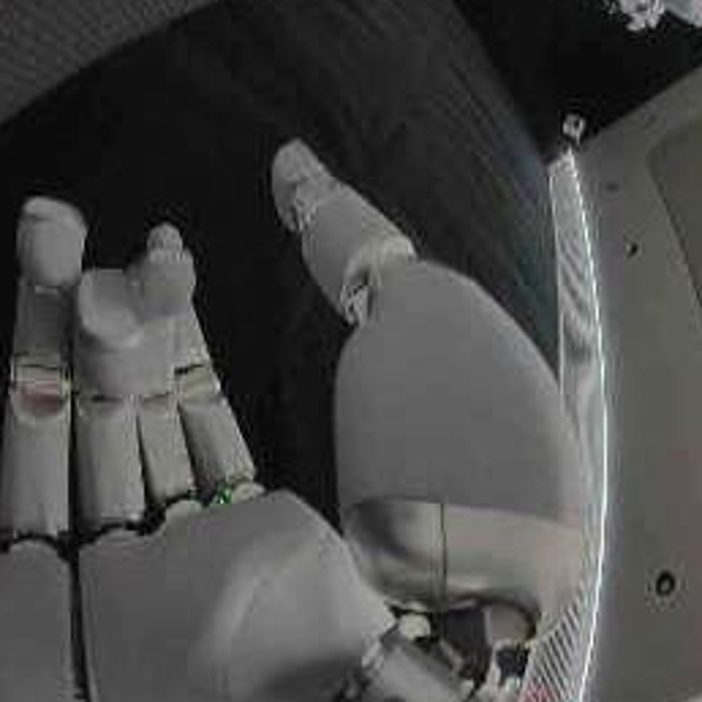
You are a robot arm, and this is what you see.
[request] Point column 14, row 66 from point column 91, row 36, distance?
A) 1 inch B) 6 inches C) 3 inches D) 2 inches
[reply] C) 3 inches
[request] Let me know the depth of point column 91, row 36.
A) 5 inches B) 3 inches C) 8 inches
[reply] C) 8 inches
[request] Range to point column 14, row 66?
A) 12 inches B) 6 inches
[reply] B) 6 inches
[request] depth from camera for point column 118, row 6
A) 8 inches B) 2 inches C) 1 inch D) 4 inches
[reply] A) 8 inches
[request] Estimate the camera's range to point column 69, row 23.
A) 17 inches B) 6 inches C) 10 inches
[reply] B) 6 inches
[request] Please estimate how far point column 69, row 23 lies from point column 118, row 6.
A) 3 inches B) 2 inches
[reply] B) 2 inches
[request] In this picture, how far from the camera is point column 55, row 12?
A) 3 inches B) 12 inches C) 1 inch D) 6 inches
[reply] D) 6 inches
